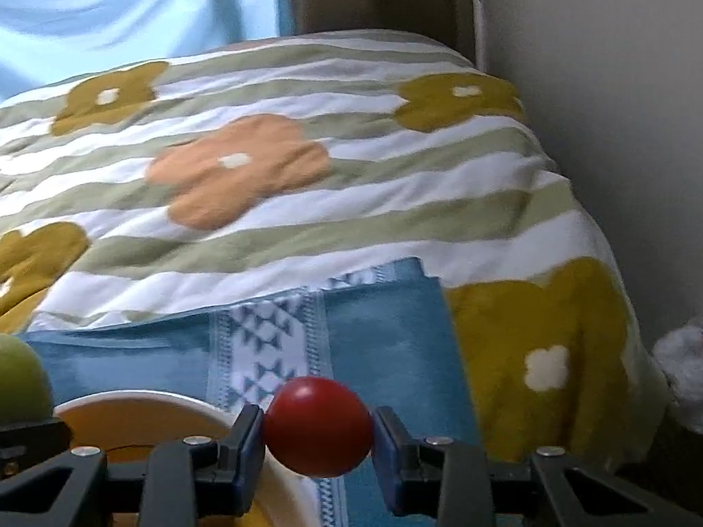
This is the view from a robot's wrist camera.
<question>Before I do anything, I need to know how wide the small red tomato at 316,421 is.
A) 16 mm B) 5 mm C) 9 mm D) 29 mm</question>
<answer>D</answer>
